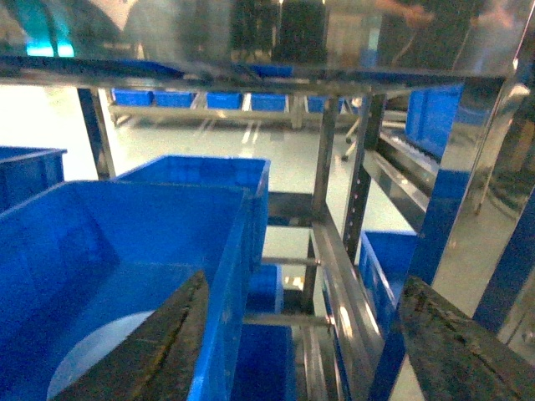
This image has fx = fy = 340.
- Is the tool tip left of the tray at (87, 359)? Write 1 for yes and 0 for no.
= 0
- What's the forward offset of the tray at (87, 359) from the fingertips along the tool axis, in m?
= 0.191
